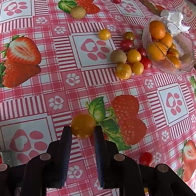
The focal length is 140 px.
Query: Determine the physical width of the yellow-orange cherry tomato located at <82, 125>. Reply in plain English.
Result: The yellow-orange cherry tomato located at <82, 125> measures 0.020 m across.
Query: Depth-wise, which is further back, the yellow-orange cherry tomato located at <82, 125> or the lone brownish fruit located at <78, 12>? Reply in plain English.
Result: Depth comparison of the yellow-orange cherry tomato located at <82, 125> and the lone brownish fruit located at <78, 12>: the farther is the lone brownish fruit.
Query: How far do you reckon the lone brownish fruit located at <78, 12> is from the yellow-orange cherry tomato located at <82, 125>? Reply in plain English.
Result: The lone brownish fruit located at <78, 12> and the yellow-orange cherry tomato located at <82, 125> sit about 0.196 m from each other.
